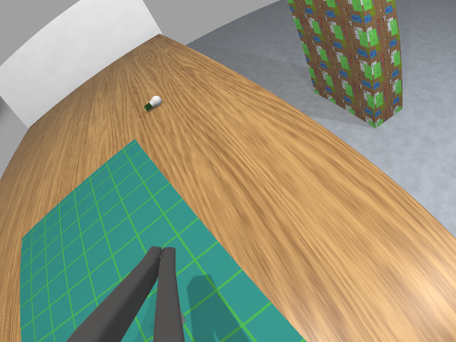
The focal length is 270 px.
Operator: Which way to the bulb at (153, 102) from the tool tip, left or right?
Robot: Left.
Operator: Which way to the point at (199, 101) from the tool tip, left or right?
Robot: Right.
Operator: Which way to the point at (196, 158) from the tool tip, left or right?
Robot: Right.
Operator: Which way to the point at (51, 234) from the tool tip, left or right?
Robot: Left.
Operator: How far ahead, along the approach direction, is the point at (199, 101) from the gripper fingers?
Robot: 0.267 metres.
Operator: tcp to the bulb at (153, 102) along the approach axis, how far
Robot: 0.321 metres.
Operator: Moving forward 0.3 metres along where it's aimed, does the hand stay short of the point at (196, 158)?
Robot: No.
